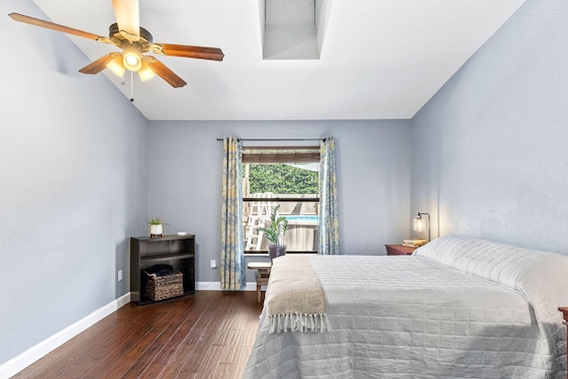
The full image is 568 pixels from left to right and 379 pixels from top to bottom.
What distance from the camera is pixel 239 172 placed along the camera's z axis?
440 centimetres

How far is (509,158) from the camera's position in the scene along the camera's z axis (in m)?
2.43

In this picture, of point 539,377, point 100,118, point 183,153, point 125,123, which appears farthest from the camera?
point 183,153

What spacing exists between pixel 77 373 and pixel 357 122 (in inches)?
165

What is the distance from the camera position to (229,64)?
307 centimetres

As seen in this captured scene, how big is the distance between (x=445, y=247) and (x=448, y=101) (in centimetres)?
166

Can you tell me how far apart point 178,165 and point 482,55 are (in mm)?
3737

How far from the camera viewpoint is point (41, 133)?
2335mm

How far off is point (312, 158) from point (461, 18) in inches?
96.8

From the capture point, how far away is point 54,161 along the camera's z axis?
2459 millimetres

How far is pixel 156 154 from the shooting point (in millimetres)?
4458

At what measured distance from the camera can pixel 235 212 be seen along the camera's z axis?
4.36 meters

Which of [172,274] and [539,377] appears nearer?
[539,377]

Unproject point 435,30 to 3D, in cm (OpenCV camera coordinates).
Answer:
(120, -126, 258)

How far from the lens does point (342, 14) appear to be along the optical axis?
2.37 meters

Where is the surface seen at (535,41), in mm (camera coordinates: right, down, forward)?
(1670, -981, 2193)

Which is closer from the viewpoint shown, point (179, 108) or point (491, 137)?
point (491, 137)

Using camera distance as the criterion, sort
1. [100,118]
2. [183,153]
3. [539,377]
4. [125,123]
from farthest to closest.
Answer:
1. [183,153]
2. [125,123]
3. [100,118]
4. [539,377]

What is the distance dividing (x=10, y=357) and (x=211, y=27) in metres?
2.82

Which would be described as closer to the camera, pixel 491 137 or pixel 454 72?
pixel 491 137

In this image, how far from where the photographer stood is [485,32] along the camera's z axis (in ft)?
8.61

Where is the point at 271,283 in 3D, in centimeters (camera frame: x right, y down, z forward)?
(-9, 62, 202)

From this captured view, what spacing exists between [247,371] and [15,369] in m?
1.76
